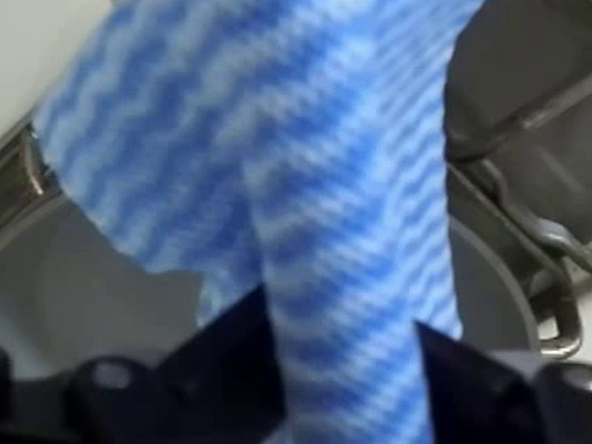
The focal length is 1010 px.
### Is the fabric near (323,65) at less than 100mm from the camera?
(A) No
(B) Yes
(A)

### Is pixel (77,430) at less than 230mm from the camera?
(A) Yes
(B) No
(A)

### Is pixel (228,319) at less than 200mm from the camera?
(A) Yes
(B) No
(A)

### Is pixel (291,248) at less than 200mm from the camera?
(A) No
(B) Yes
(B)

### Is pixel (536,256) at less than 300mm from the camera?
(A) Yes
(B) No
(B)

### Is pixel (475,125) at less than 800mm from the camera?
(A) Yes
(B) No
(A)

